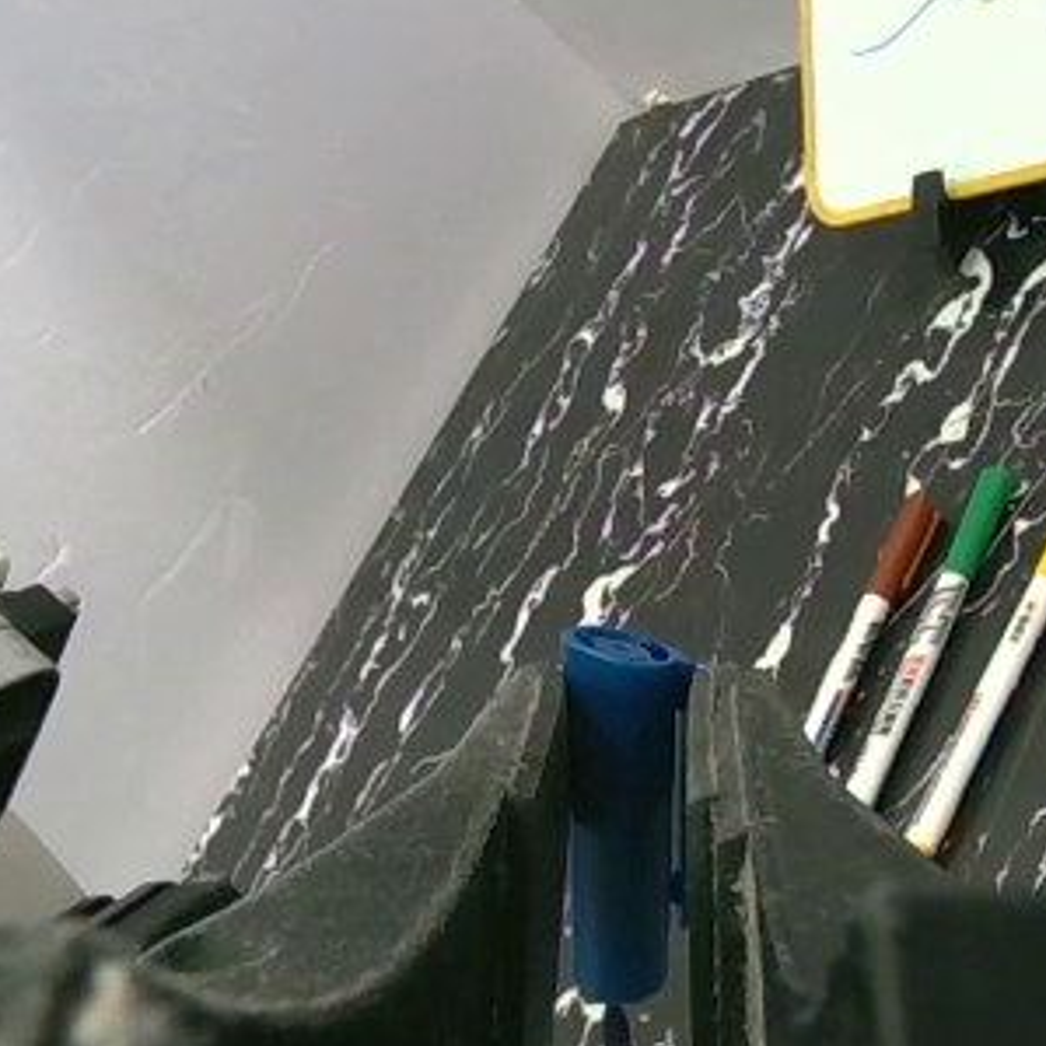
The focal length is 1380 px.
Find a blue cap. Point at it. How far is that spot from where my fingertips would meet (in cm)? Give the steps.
Where the fingertips would meet: at (637, 689), depth ≈ 14.9 cm
Blue cap: at (627, 680), depth ≈ 13.6 cm
Forward = object depth - fingertip depth = 13.6 - 14.9 = -1.3 cm
Right of the fingertips ≈ 0.0 cm
Down from the fingertips ≈ -0.2 cm
Distance = √(forward² + right² + down²) = √((-1.3)² + 0.0² + (-0.2)²) = 1.3 cm
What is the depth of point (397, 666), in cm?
71.5
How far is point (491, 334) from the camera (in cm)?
89.0
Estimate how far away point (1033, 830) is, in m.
0.39
